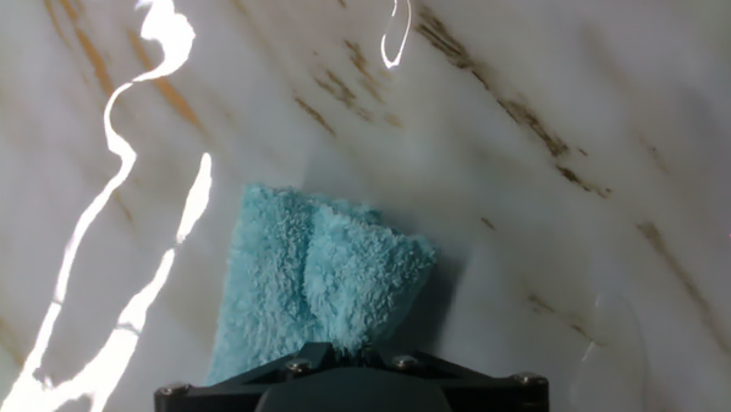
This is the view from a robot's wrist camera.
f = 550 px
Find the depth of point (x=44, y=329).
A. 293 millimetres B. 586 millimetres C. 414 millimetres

A.

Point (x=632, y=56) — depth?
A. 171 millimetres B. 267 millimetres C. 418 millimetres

B.

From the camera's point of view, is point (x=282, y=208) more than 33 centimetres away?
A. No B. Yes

A.

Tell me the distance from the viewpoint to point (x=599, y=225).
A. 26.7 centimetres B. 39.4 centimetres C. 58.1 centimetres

A.

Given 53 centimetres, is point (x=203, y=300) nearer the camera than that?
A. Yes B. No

A.

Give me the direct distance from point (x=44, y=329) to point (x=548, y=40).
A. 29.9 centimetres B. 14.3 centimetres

A.

